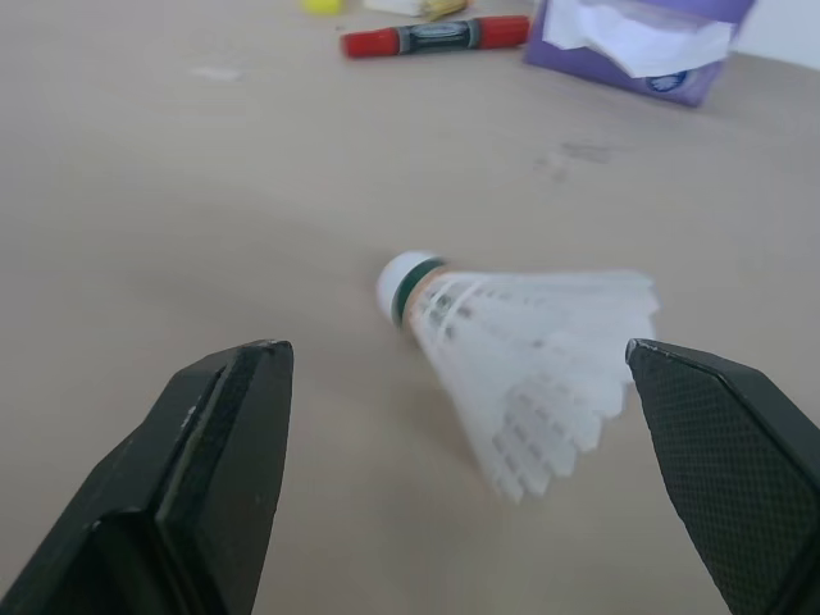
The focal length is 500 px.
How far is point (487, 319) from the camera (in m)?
0.14
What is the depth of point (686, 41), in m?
0.32
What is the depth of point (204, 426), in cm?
6.3
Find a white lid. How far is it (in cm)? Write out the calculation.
Location: (397, 269)
Endpoints: (381, 306), (419, 251)
Size in pixels = √((419 − 381)² + (306 − 251)²) = 67 px
Real size ≈ 2.3 cm
Distance = focal length × real size ÷ size in pixels = 500 × 2.3 ÷ 67 = 17.2 cm
